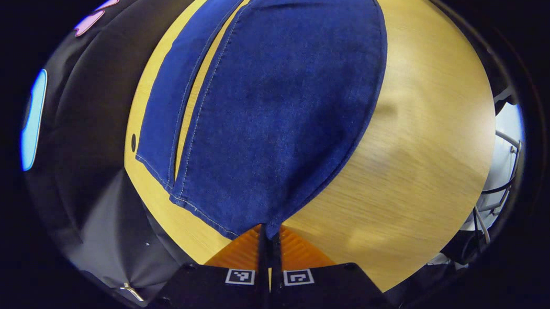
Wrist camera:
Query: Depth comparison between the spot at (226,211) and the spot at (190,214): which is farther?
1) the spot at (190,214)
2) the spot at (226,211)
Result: 1
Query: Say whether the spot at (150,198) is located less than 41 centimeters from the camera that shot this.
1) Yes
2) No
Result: 1
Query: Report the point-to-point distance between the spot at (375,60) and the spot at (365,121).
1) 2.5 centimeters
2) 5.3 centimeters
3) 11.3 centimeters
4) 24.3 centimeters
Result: 2
